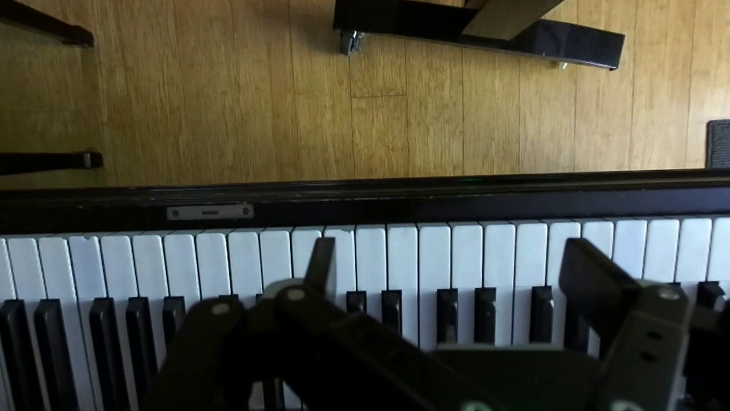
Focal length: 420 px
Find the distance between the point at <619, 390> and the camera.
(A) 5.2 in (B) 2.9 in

(B) 2.9 in

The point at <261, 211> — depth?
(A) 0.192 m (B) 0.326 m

(B) 0.326 m

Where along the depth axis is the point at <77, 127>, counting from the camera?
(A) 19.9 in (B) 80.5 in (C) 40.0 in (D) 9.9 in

(C) 40.0 in

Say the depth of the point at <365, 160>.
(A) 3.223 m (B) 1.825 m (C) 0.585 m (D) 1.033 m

(D) 1.033 m

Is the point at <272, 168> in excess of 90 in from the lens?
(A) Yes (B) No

(B) No

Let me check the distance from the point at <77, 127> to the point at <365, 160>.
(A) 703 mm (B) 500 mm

(A) 703 mm

